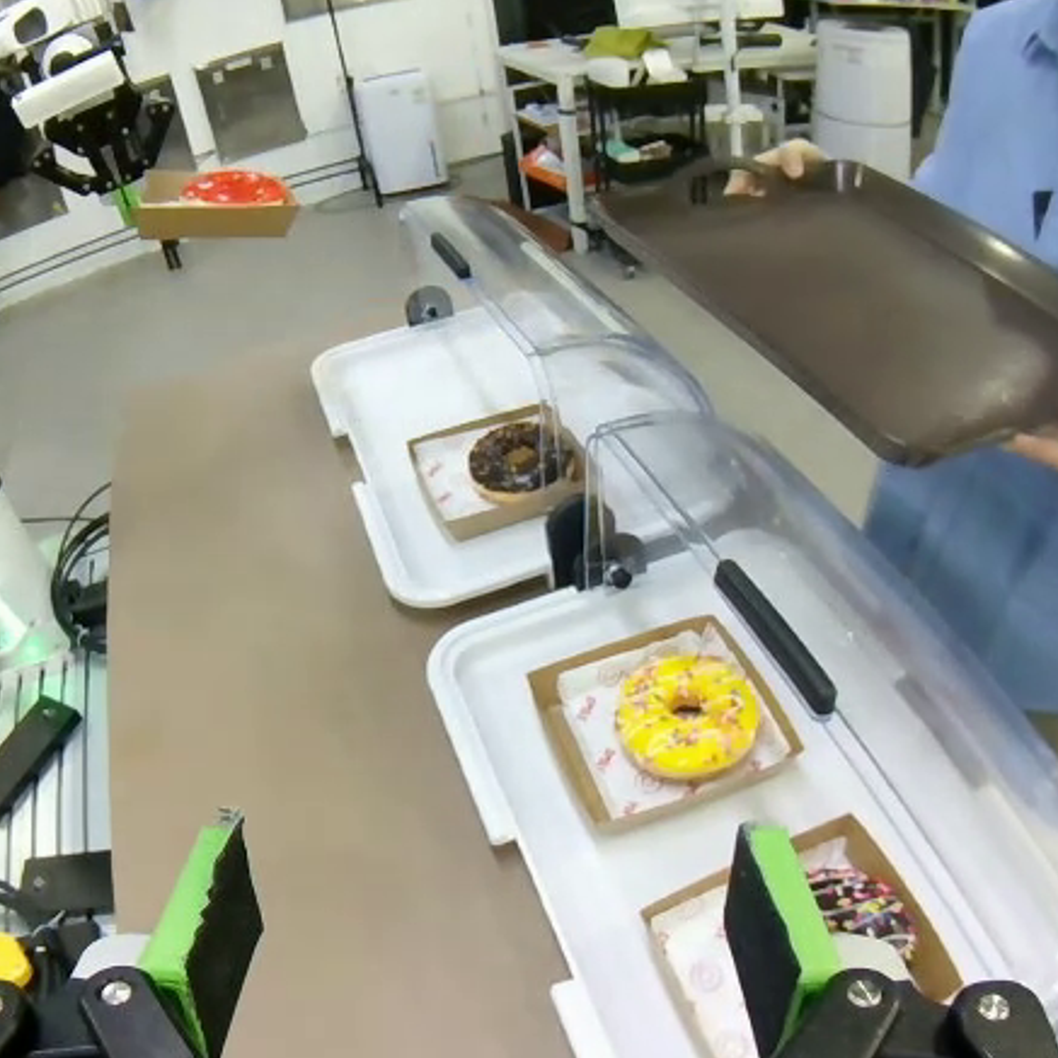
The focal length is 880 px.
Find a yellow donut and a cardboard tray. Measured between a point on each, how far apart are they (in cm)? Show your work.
Yellow donut: at (686, 725), depth ≈ 53.9 cm
Cardboard tray: at (480, 524), depth ≈ 72.6 cm
Difference across the image ≈ 18.6 cm
Depth difference = 72.6 - 53.9 = 18.7 cm
Total distance = √(difference across the image² + depth difference²) = √(18.6² + 18.7²) = 26.4 cm
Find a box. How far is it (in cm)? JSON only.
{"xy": [163, 216], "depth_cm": 64.6}
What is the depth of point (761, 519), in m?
0.451
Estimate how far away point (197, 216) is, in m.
0.655
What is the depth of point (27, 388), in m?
3.110
